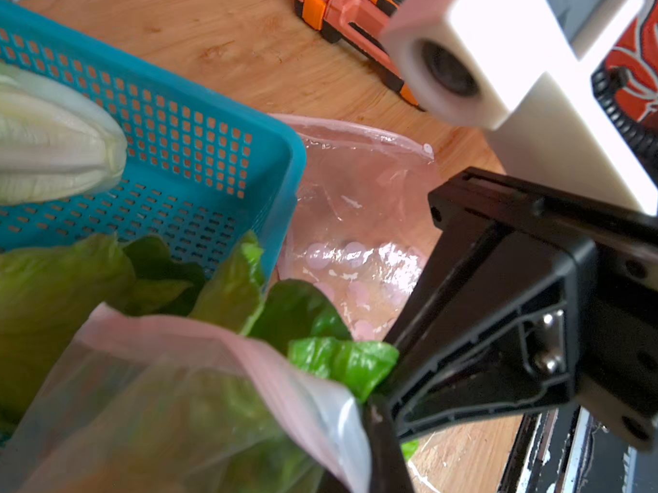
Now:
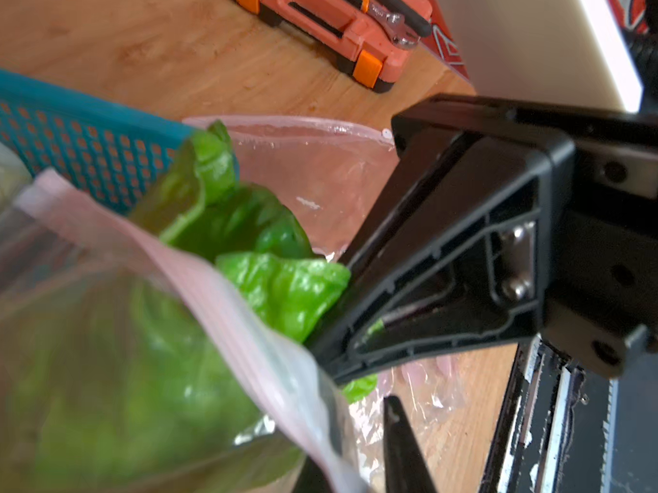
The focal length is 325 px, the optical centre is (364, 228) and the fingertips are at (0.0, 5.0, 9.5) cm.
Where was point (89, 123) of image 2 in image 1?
[185, 104]
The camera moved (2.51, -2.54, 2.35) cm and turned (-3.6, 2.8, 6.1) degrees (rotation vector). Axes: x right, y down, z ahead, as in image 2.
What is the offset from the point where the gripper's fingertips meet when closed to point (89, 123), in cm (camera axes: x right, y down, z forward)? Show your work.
Match in image 1: (185, 104)
Lens distortion: small
Corrected for the turn = (185, 104) rotated by (3.6, -2.8, -6.1) degrees = (145, 98)
Shift in x = 145 - 89 = 56 px
Pixels from centre = 145 - 364 = -219 px
Depth = (focal length * move right - pixels from centre * move ahead) / shift = (325 * 2.51 - (-219) * 2.35) / 56 = (815.75 - (-514.65)) / 56 = 1330.4 / 56 = 23.8 cm
Right of the camera: about -20.2 cm
Down from the camera: about -7.3 cm
From the fingertips = (right, down, depth) - fingertips = (-20.2, -7.3, 23.8) - (0.0, 5.0, 9.5) = (-20.2, -12.3, 14.3) cm
Between the fingers? no
